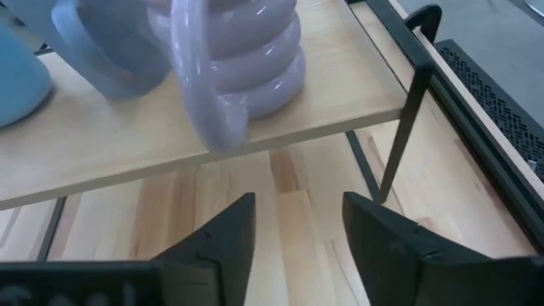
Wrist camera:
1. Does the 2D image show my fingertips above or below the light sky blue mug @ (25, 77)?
below
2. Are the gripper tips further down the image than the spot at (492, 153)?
yes
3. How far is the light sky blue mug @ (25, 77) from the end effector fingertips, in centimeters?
26.4 cm
